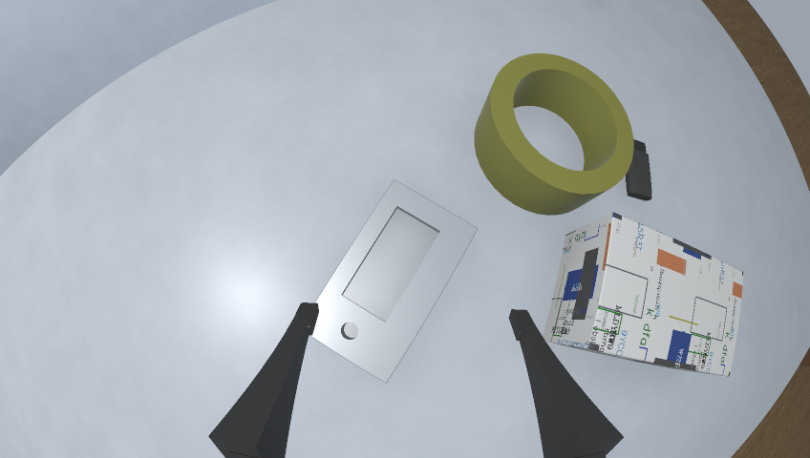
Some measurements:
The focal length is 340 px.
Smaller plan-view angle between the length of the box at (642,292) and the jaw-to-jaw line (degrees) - 15 degrees
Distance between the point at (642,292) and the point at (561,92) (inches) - 6.0 in
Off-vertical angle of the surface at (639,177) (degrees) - 90 degrees
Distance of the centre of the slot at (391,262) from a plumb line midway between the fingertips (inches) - 1.2 in
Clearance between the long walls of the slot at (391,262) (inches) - 1.2 in
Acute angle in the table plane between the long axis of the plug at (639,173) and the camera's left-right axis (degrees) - 80 degrees
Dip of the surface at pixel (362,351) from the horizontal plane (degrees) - 0 degrees
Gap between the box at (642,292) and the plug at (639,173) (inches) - 1.9 in
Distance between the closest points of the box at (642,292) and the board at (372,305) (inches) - 2.6 in
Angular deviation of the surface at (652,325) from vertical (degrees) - 90 degrees
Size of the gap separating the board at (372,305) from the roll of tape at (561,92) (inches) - 1.4 in
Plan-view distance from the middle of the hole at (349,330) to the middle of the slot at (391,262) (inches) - 1.8 in
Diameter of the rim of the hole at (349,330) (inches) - 0.4 in
